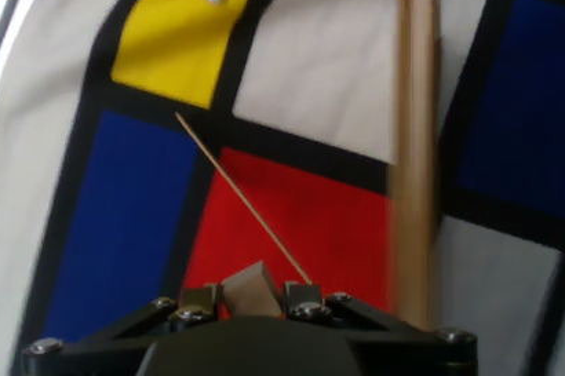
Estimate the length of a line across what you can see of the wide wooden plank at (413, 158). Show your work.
Physical size ≈ 1.7 cm
Edge pixels: (393, 158), (436, 158)
Size in pixels = 436 − 393 = 43 px
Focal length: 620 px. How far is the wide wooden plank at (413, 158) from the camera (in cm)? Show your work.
Depth = focal length × physical size ÷ size in pixels = 620 × 1.7 ÷ 43 = 24.5 cm
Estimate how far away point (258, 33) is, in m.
0.501
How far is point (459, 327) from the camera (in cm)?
51.4
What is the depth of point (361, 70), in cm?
50.2
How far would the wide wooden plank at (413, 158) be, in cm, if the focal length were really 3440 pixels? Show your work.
Depth = focal length × physical size ÷ size in pixels = 3440 × 1.7 ÷ 43 = 136.0 cm
